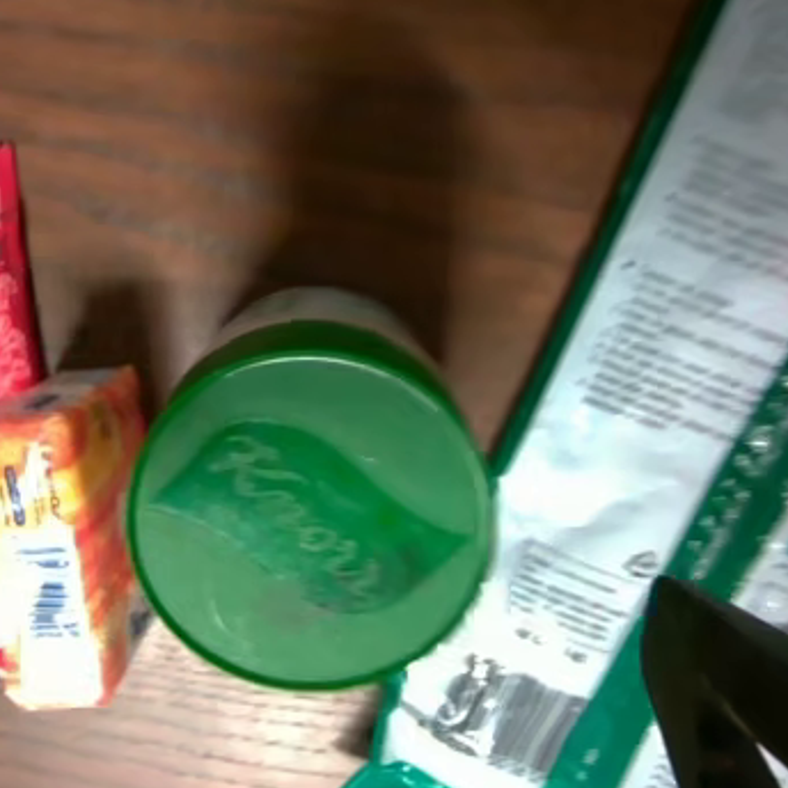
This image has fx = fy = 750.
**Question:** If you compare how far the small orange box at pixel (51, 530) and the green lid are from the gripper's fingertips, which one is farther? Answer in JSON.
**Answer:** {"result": "small orange box"}

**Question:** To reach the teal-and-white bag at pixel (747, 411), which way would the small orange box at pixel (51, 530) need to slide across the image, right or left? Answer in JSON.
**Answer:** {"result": "right"}

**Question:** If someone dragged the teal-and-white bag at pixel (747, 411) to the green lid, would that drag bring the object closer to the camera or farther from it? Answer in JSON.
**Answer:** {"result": "closer"}

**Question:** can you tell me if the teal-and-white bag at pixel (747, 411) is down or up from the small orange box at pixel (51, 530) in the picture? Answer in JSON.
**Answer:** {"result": "up"}

